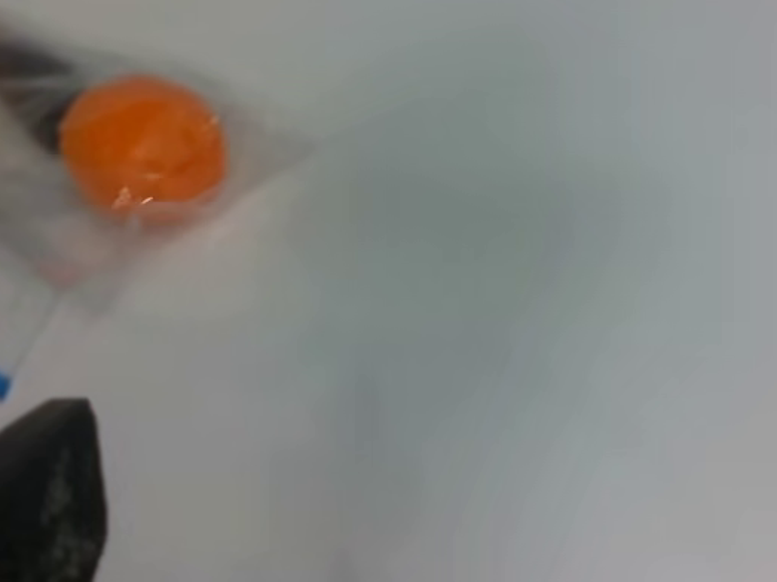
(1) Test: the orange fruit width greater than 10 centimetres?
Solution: No
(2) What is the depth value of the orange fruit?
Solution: Approximately 43.0 centimetres
